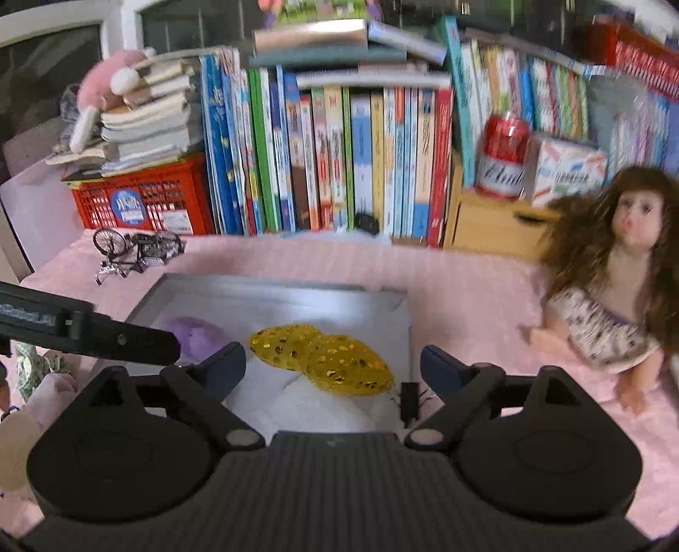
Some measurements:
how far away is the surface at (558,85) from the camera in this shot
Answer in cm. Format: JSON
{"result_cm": 31.2}
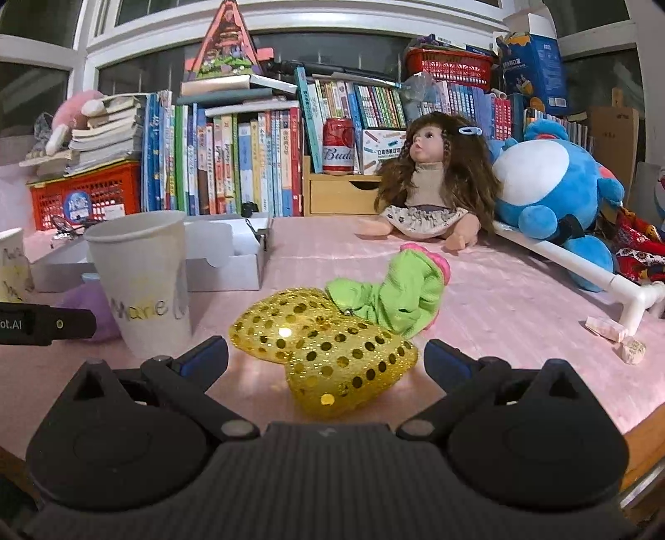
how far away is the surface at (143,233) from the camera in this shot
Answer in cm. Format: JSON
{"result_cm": 14.9}
